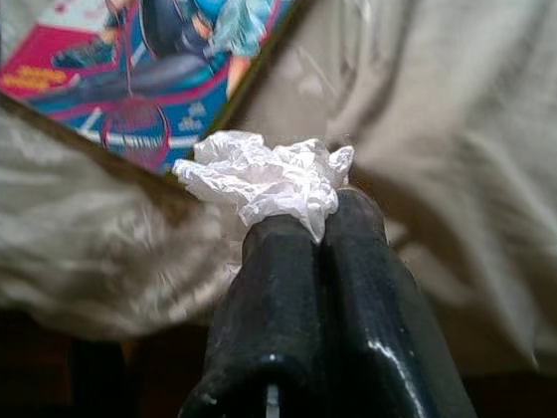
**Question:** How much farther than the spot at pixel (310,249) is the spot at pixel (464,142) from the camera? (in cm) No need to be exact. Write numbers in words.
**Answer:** fifteen centimetres

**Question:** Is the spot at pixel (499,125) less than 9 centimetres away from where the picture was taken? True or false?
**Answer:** false

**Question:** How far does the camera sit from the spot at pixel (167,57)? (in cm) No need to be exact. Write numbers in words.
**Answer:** twenty-four centimetres

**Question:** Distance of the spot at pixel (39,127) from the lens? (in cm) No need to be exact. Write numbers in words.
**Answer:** twenty-four centimetres

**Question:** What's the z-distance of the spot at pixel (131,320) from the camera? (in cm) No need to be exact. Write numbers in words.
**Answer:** twenty-six centimetres

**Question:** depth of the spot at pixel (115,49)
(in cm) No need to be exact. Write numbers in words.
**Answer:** twenty-four centimetres

